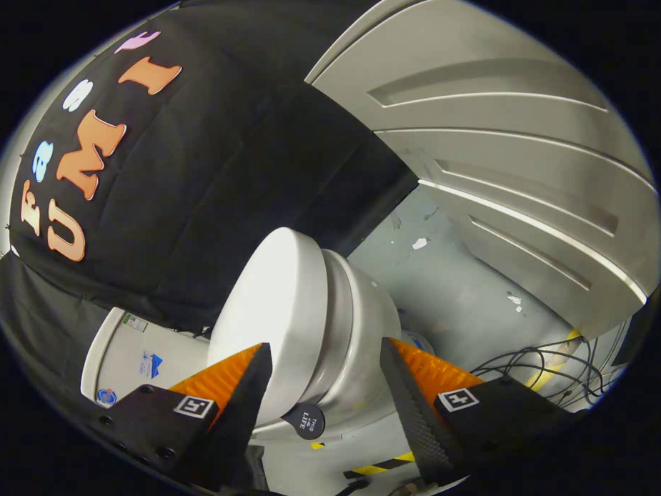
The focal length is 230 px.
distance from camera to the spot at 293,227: 92.1 cm
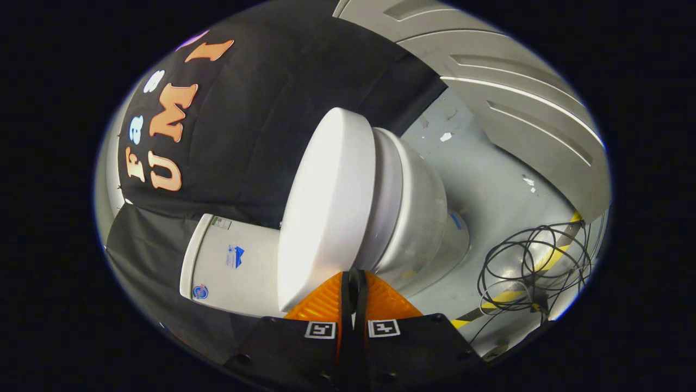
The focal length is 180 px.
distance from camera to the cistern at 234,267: 37.9 cm
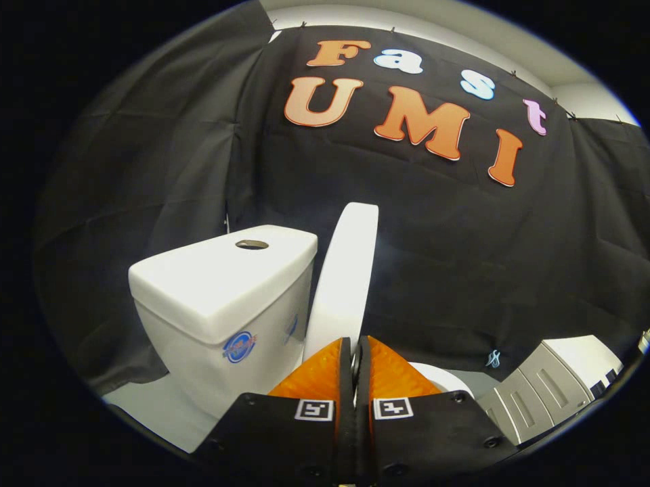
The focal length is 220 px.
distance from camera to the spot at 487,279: 83.0 cm
